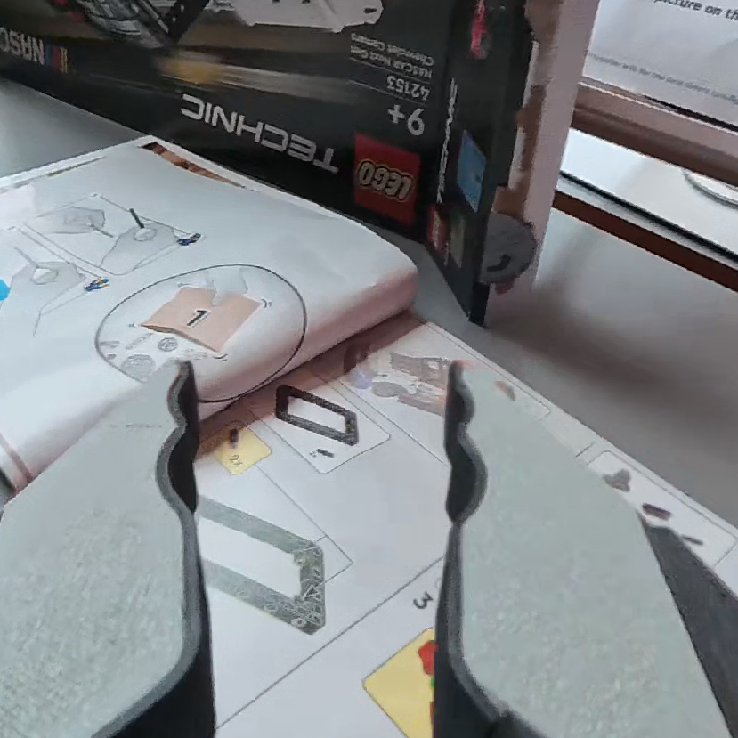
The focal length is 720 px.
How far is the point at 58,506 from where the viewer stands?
9.1cm

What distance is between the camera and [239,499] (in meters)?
0.26

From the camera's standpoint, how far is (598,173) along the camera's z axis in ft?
1.54

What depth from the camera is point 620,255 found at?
407 mm

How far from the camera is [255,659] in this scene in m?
0.21

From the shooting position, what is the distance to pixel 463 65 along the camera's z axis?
31.8 cm

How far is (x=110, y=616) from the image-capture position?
0.244 ft
